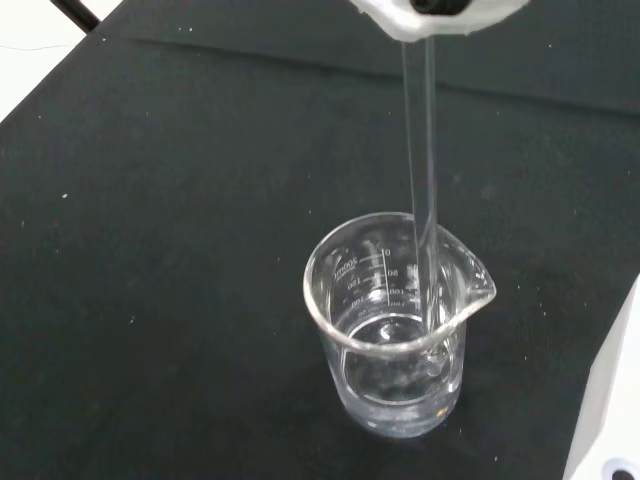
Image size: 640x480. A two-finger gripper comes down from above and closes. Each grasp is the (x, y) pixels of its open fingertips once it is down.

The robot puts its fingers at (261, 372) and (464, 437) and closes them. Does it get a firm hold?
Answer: No

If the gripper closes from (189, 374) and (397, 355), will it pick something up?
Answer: No

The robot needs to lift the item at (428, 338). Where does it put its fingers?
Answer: [[297, 318], [504, 304]]

